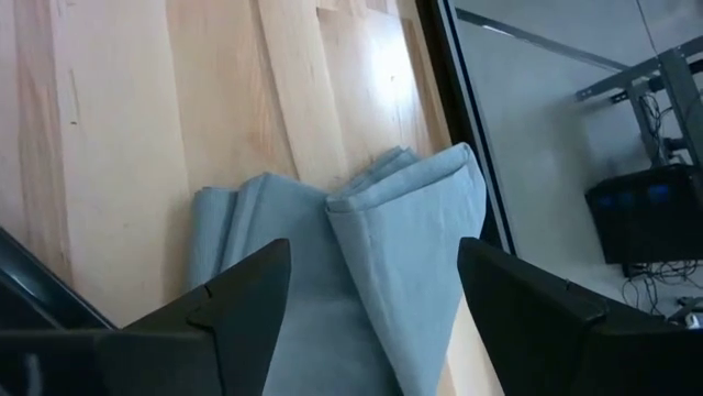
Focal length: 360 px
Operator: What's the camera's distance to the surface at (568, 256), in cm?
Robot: 190.2
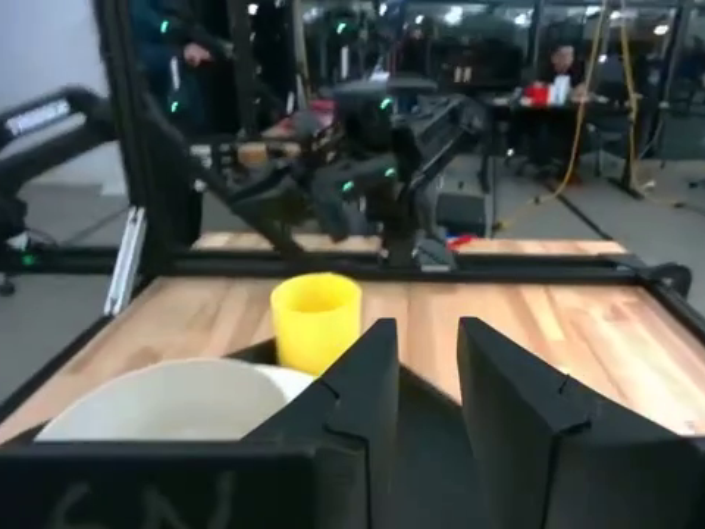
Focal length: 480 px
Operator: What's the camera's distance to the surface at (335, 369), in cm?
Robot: 7.9
